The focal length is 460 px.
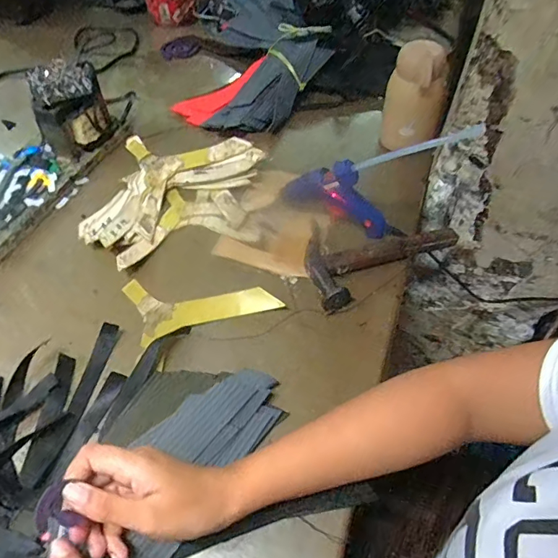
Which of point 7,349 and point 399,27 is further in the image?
point 399,27

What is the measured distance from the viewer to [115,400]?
440 millimetres

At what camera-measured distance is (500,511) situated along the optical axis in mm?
276

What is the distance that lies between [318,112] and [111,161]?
1.063 ft

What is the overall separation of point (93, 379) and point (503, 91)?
0.478 meters

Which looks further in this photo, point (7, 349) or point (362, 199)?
point (362, 199)

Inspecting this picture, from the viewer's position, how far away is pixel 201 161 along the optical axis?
629 mm

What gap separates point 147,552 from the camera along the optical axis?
34.4cm

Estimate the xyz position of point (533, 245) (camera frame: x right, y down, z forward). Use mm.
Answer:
(298, -40, 537)

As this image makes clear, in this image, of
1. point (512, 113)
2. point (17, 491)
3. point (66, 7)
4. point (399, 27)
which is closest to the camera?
point (17, 491)

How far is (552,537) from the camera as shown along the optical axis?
0.792 feet

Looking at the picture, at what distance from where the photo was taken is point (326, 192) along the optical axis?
0.536 m

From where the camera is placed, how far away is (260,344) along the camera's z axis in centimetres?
47.9

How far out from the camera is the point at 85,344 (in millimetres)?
476

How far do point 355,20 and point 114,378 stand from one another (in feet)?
2.625

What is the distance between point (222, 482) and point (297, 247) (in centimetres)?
28.6

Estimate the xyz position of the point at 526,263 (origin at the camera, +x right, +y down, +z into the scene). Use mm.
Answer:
(303, -19, 562)

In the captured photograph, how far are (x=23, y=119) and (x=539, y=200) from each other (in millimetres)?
735

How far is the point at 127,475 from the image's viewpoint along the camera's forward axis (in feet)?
1.045

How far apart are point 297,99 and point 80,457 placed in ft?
2.007

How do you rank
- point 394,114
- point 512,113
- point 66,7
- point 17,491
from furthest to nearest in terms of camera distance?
point 66,7 → point 394,114 → point 512,113 → point 17,491

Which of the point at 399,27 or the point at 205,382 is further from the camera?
the point at 399,27

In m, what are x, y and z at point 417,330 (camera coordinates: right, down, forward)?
(0.223, 0.082, 0.740)
